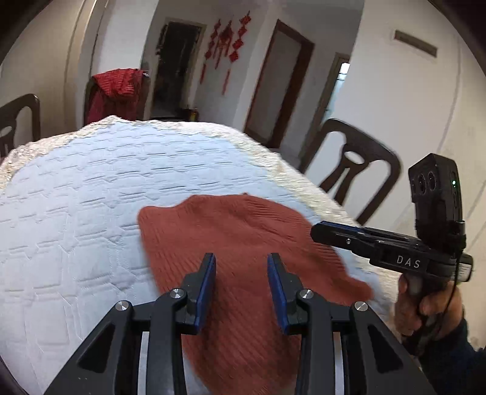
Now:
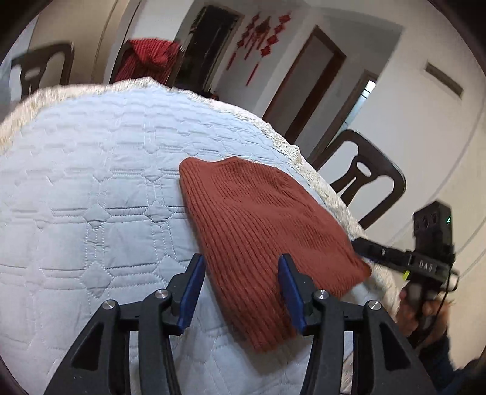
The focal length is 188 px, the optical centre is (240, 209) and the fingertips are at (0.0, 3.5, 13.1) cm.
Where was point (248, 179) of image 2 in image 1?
[211, 219]
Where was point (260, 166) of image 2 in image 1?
[225, 199]
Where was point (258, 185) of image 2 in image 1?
[224, 223]
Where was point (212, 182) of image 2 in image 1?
[171, 232]
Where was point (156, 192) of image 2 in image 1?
[119, 255]
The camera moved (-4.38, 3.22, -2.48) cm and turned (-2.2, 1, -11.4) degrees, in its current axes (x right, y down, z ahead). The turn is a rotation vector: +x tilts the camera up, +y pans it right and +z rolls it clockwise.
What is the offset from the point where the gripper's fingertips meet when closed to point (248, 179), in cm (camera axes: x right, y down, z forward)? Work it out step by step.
Match in image 1: (211, 219)
Lens distortion: small
Without the rotation = (211, 219) rotated by (2.2, -1, 11.4) degrees = (207, 206)
Disparity in x = 207 − 248 = -41 px
Pixels from centre = 207 − 240 = -33 px
Depth = (focal length × move right − pixels from centre × move ahead) / disparity = (188 × (-4.38) − (-33) × (-2.48)) / (-41) = (-823.44 − 81.84) / (-41) = -905.28 / (-41) = 22.1 cm
Right of the camera = (x − centre x) × depth / focal length = (248 − 240) × 22.1 / 188 = 0.9 cm
Down from the camera = (y − centre y) × depth / focal length = (179 − 209) × 22.1 / 188 = -3.5 cm
From the fingertips = (right, down, depth) − fingertips = (0.9, -3.5, 22.1) − (0.0, 3.5, 13.1) = (0.9, -7.0, 9.0) cm
Would the fingertips close on that exact spot? no
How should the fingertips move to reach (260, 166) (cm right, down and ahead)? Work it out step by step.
Match in image 1: (225, 199)
Lens distortion: small
Without the rotation = (225, 199) rotated by (2.2, -1, 11.4) degrees = (225, 189)
Disparity in x = 225 − 260 = -35 px
Pixels from centre = 225 − 240 = -15 px
Depth = (focal length × move right − pixels from centre × move ahead) / disparity = (188 × (-4.38) − (-15) × (-2.48)) / (-35) = (-823.44 − 37.2) / (-35) = -860.64 / (-35) = 24.6 cm
Right of the camera = (x − centre x) × depth / focal length = (260 − 240) × 24.6 / 188 = 2.6 cm
Down from the camera = (y − centre y) × depth / focal length = (166 − 209) × 24.6 / 188 = -5.6 cm
From the fingertips = (right, down, depth) − fingertips = (2.6, -5.6, 24.6) − (0.0, 3.5, 13.1) = (2.6, -9.1, 11.5) cm
Would the fingertips close on that exact spot? no
